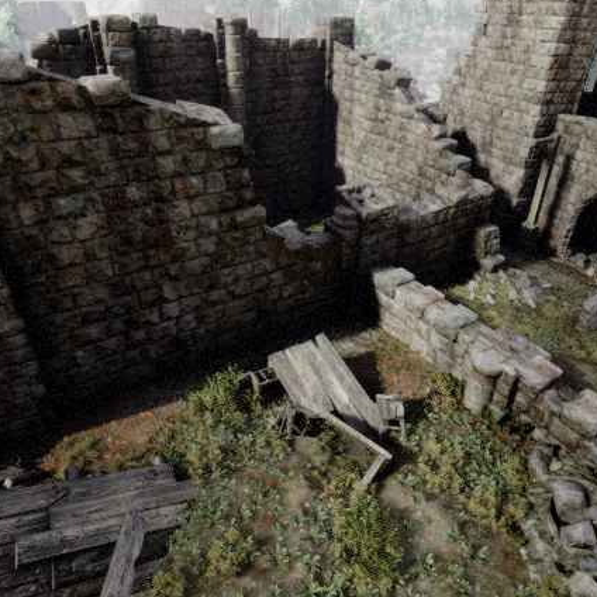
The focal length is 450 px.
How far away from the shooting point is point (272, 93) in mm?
19153

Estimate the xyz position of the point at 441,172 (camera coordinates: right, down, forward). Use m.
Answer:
(5.17, -4.56, 15.68)

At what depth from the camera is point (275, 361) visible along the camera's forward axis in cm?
1068

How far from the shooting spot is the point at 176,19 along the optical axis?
242ft

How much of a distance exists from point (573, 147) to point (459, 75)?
21.1 ft

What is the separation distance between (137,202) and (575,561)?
993 centimetres

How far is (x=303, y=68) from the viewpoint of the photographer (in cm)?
1924

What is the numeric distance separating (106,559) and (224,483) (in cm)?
217

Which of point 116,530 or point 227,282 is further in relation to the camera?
point 227,282

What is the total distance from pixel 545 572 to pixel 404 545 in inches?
85.3

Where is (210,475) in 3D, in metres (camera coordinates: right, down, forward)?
(-1.65, 3.38, 8.96)

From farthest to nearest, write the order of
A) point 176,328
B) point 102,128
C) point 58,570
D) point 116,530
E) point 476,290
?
point 476,290 > point 176,328 > point 102,128 > point 116,530 > point 58,570

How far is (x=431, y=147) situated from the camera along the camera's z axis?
1574 centimetres

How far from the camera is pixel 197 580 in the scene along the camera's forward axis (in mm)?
7247

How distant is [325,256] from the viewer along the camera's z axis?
40.7ft

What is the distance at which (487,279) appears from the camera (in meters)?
15.0

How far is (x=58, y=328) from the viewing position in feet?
31.8

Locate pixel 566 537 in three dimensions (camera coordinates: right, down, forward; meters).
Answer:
(4.31, 3.81, 7.02)

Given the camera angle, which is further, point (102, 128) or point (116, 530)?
point (102, 128)

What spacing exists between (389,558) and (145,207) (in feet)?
25.5

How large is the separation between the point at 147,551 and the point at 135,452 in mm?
2125

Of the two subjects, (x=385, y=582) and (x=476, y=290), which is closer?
(x=385, y=582)

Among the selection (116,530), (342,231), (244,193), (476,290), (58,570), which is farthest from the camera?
(476,290)
